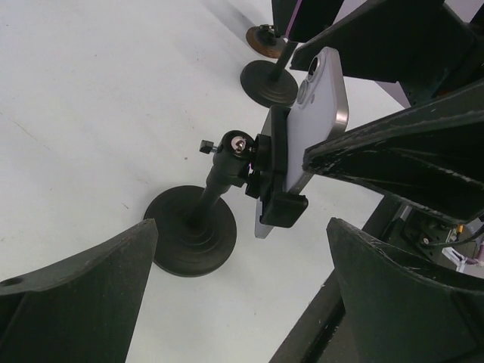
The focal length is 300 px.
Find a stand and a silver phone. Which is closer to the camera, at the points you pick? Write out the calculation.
Stand: pixel (266, 82), depth: about 52.7 cm
Silver phone: pixel (320, 111), depth: about 16.5 cm
Comparison: 16.5 < 52.7
Closer: silver phone
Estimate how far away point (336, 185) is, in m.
0.481
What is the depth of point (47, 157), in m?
0.343
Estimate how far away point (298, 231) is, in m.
0.411
